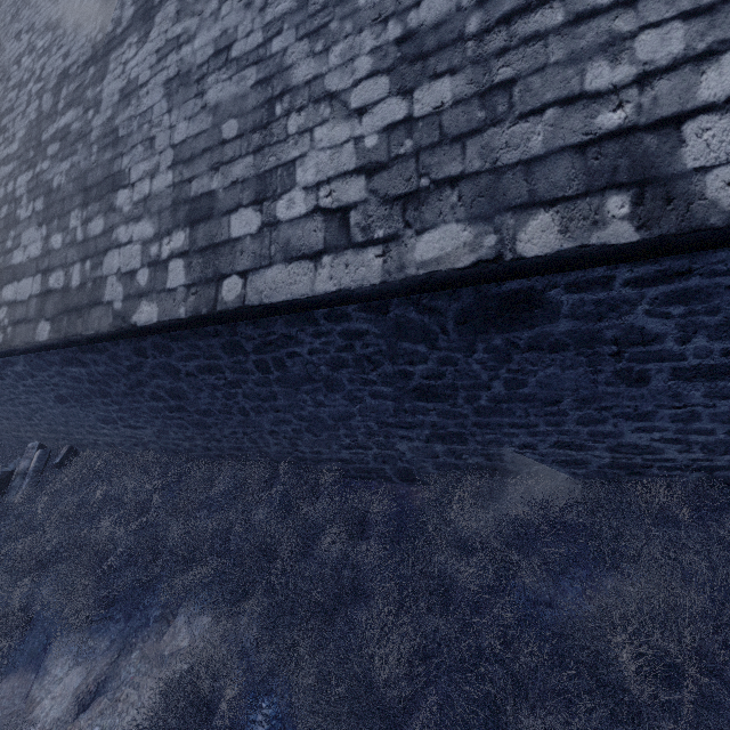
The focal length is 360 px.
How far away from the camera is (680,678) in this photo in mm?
2480

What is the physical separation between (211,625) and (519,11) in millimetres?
6065

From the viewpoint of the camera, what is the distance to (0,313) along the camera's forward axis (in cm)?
522

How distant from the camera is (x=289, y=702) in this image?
10.5ft

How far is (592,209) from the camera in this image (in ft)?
6.75

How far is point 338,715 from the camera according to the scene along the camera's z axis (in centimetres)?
289

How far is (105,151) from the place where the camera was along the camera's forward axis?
442 cm

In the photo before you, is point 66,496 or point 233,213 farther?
point 66,496

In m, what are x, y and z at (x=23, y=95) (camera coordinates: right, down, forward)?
(-5.60, -4.42, 5.98)

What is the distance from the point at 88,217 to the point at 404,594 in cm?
550

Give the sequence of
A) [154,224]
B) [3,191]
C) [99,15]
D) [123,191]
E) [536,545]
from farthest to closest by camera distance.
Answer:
1. [3,191]
2. [99,15]
3. [123,191]
4. [154,224]
5. [536,545]

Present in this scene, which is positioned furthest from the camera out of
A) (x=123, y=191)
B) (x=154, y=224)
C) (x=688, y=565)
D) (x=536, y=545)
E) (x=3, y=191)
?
(x=3, y=191)

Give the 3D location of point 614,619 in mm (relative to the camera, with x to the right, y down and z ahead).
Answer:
(1855, 1898, 2717)

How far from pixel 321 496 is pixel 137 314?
2.89 metres

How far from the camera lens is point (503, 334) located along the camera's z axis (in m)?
2.80

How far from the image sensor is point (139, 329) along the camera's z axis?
382 centimetres

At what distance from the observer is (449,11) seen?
2.59 meters

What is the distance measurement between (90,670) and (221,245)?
4877mm

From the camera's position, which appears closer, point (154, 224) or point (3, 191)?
point (154, 224)

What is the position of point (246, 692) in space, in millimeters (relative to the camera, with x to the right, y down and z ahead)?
(-1063, 2952, 3285)

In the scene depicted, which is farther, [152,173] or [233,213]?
[152,173]

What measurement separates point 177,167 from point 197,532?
13.9 feet

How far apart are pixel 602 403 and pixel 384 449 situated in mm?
2253
